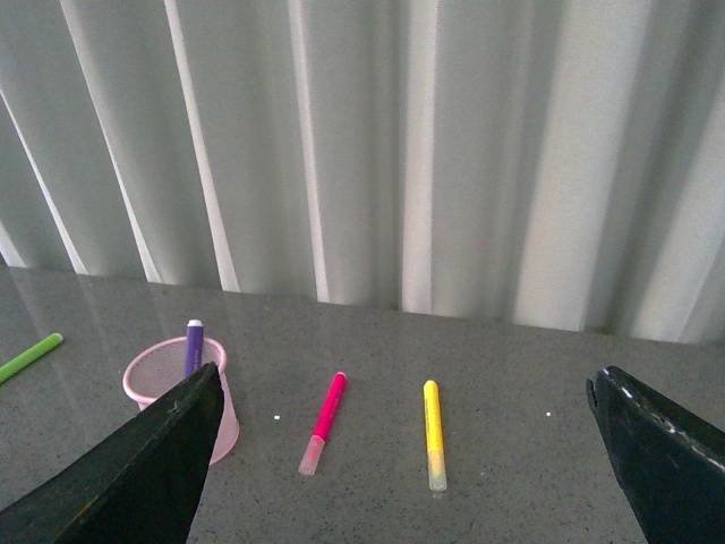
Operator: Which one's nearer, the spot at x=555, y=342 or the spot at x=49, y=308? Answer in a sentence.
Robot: The spot at x=555, y=342 is closer to the camera.
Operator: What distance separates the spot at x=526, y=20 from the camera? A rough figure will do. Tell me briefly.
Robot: 47 cm.
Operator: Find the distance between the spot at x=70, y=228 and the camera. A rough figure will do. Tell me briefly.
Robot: 75 cm.
